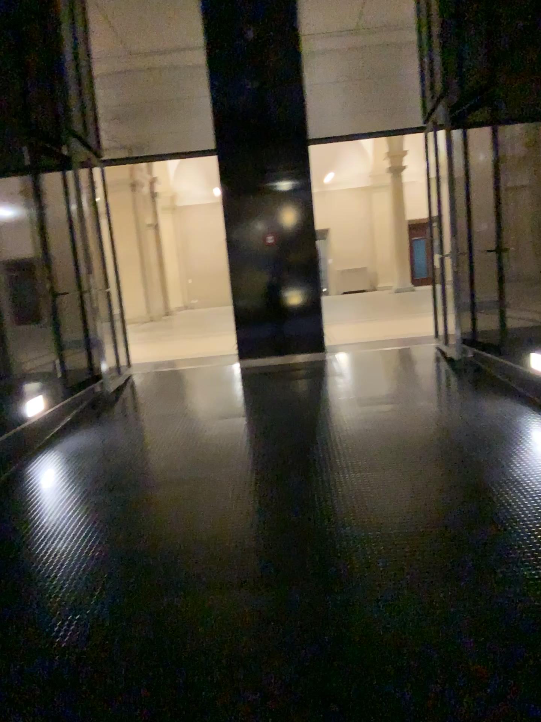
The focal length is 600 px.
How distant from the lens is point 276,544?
2.89m

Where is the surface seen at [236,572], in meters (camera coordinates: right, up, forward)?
(-0.15, -0.98, 2.68)

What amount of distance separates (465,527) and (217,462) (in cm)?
170

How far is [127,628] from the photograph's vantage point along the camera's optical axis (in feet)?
7.73

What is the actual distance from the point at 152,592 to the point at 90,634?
1.10 ft

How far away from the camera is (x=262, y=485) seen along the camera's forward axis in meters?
3.60

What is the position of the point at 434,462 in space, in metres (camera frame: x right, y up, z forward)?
(1.00, -0.67, 3.66)

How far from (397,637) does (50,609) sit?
1.42 m

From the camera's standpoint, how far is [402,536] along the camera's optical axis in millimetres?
2863

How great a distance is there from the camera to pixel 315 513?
3.17m

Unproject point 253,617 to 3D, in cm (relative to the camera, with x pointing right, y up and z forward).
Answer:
(-6, -103, 234)

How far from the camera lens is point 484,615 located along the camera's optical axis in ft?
7.28

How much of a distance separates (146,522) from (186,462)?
83cm

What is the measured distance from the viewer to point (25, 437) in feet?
14.6

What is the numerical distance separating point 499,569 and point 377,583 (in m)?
0.52

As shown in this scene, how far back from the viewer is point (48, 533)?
10.4 feet

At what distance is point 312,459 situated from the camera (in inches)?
154
